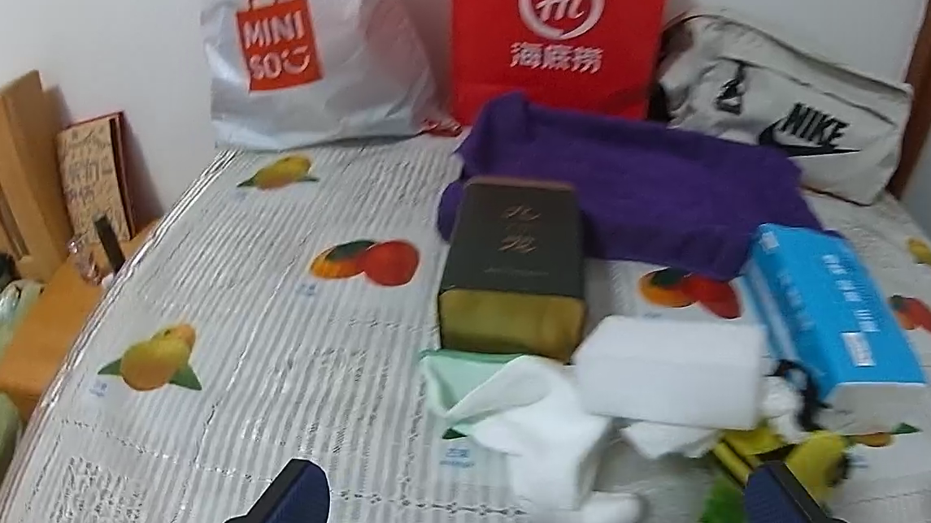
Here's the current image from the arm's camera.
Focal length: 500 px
(1) To guide a person at the camera from the blue tissue pack to the white sponge block at (669, 376), do I say go left or right?
Solution: left
(2) If I add a logo on one half, which half makes it overlap the part of the white Miniso bag at (287, 27), right or left?
Solution: left
(3) Measuring sideways from the grey Nike pouch, which edge of the frame, left or right, could a ruler reach only in the longest distance?
Solution: left
(4) If a cord tied at the lens exactly reached the grey Nike pouch, would it be too short for the white sponge block at (669, 376)?
Solution: no
